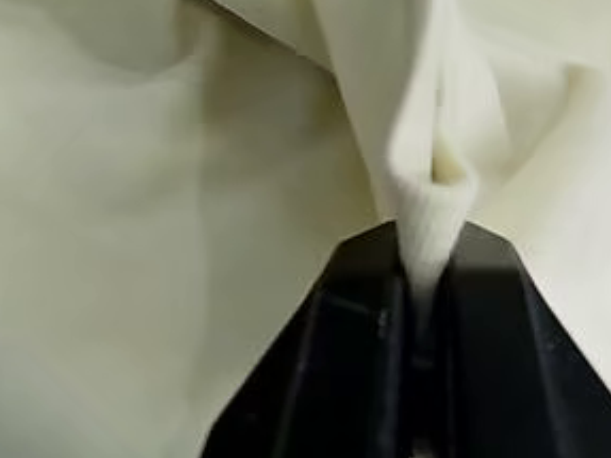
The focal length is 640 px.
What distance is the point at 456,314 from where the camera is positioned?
0.223 ft

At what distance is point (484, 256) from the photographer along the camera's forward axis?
2.87 inches

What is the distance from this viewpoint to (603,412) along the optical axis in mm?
60

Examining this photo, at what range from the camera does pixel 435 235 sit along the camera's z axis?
0.076m

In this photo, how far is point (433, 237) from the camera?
7.6cm

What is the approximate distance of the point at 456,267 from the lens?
72 millimetres

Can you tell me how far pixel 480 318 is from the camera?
6.7 centimetres
